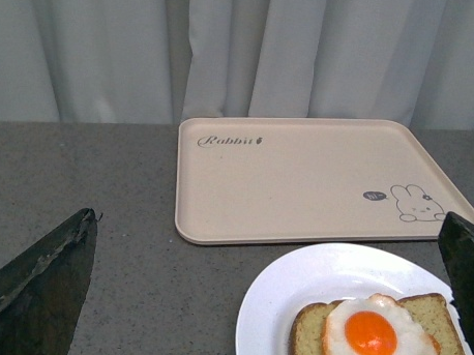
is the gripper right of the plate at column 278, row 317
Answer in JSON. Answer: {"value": false}
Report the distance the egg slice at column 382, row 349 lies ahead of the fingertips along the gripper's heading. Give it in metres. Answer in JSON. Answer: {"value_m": 0.114}
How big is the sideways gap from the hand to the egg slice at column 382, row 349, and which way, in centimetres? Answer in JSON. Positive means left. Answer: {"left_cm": -10.9}
